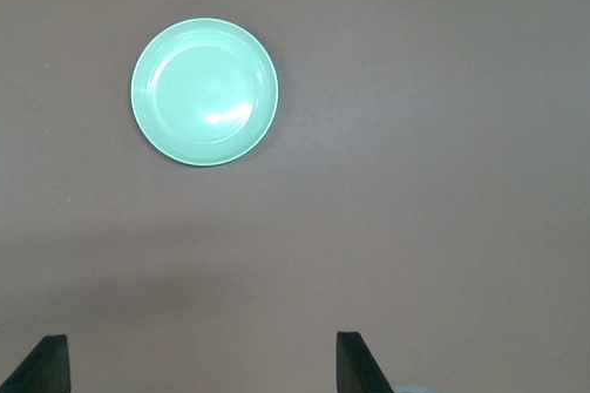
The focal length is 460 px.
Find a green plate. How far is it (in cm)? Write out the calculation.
Pixel: (204, 76)
Edge pixels: (204, 18), (204, 165)
Span in pixels = 165 − 18 = 147 px
True span ≈ 19.9 cm
Distance = focal length × true span ÷ span in pixels = 460 × 19.9 ÷ 147 = 62.3 cm
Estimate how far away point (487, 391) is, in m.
0.637
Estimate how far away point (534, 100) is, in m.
0.629
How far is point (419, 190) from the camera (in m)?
0.632
